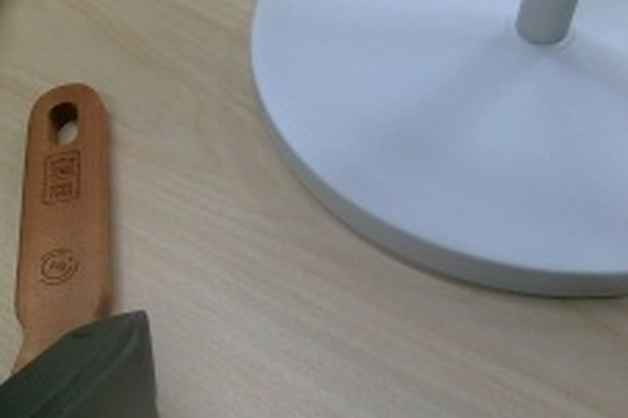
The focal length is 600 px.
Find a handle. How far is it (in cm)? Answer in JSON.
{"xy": [65, 233], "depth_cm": 17.3}
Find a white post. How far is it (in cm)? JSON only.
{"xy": [538, 15], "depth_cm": 20.1}
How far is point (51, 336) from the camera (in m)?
0.158
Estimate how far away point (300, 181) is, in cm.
19.2
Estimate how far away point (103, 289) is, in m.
0.165
